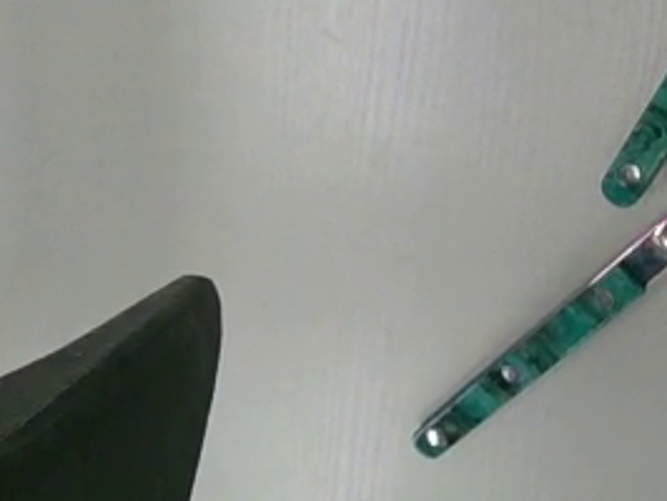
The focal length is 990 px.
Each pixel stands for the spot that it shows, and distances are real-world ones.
the spot at pixel 26,254 → the spot at pixel 620,301 length: 0.264m.
the spot at pixel 620,301 depth value: 0.286m.
the spot at pixel 322,374 or the spot at pixel 26,254 nearer camera: The spot at pixel 322,374.
